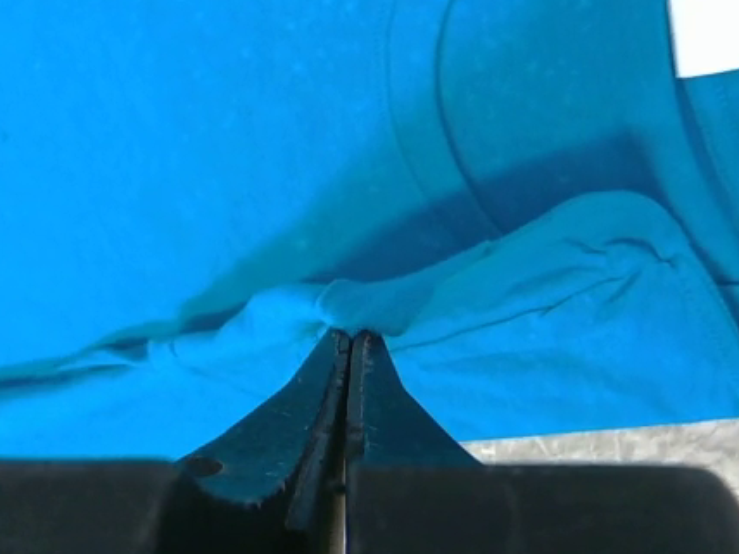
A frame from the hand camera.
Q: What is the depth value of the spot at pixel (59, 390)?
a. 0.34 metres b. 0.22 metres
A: a
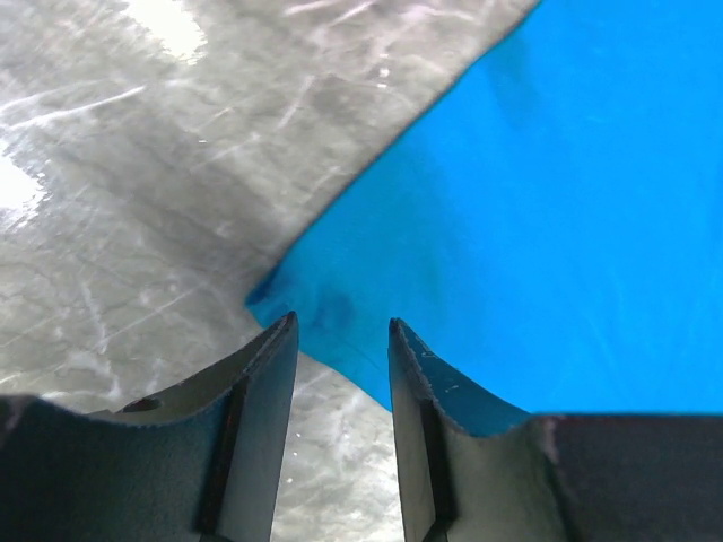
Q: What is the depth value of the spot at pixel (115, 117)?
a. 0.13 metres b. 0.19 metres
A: a
